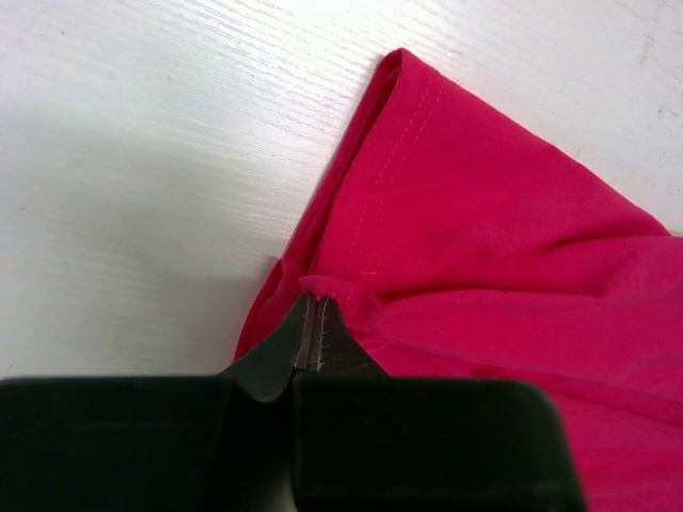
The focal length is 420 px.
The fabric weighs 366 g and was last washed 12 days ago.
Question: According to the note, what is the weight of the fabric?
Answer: The fabric weighs 366 g.

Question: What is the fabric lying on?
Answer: The fabric is lying on a white surface.

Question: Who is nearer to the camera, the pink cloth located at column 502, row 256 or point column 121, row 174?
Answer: Point column 121, row 174.

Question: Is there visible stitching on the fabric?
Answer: Yes, there are lines of stitching near its edge.

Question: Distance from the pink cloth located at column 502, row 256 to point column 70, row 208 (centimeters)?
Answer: 17.5 cm.

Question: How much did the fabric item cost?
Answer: Can't tell from the photo.

